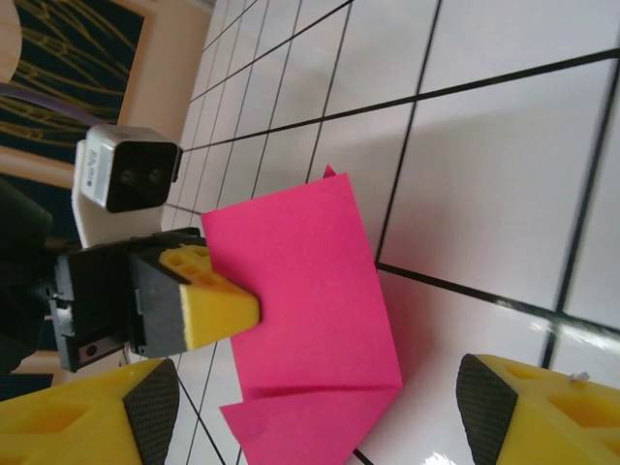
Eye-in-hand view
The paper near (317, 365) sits 89 mm from the gripper's fingertips.
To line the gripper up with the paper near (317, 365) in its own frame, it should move 1 mm to the right and 61 mm down.
